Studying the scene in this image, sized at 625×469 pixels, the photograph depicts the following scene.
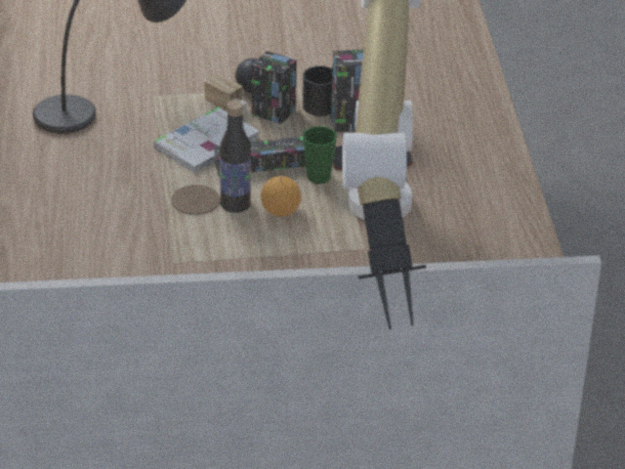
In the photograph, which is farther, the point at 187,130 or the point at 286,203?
the point at 187,130

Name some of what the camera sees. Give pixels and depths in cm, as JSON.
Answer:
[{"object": "coaster", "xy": [195, 199], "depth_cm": 359.1}, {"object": "bottle", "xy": [235, 162], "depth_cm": 349.4}]

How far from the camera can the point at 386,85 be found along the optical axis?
314.9cm

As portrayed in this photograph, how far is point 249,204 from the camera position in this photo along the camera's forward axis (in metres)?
3.58

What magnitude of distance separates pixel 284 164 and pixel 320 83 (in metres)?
0.27

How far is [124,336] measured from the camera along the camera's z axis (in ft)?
10.60

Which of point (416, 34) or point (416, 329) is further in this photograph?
point (416, 34)

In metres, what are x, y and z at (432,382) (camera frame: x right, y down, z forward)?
(0.218, 0.270, 3.369)

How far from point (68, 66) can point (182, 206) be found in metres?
0.57

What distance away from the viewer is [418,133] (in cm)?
379.5

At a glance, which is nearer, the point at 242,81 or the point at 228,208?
the point at 228,208

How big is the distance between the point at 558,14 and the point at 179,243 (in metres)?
2.50

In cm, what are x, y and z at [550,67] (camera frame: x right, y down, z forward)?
(69.9, -48.9, 542.8)

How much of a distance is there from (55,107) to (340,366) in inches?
35.77

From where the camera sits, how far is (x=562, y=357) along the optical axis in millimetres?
3361

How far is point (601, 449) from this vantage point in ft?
13.64

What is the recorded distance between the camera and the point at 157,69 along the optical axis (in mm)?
3968

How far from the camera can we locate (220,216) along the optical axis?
355.7 centimetres
